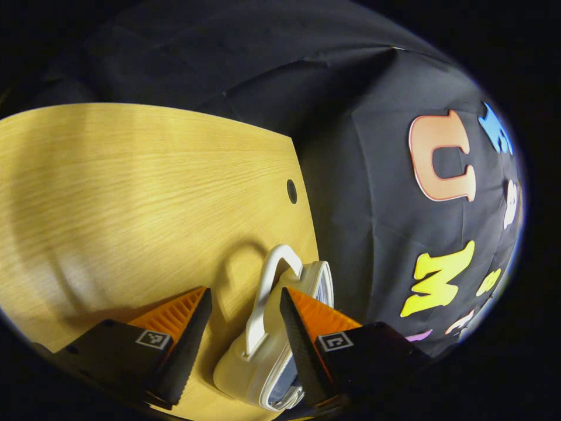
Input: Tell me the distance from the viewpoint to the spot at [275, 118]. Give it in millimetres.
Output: 427 millimetres
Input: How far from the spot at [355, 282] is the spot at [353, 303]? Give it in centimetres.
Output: 12.0 centimetres
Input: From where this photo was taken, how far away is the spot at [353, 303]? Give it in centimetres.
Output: 56.1 centimetres
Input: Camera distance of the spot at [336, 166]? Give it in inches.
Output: 17.0 inches
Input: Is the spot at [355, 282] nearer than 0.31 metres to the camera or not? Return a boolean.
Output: false
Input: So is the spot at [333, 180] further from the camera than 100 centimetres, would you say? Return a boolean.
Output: false
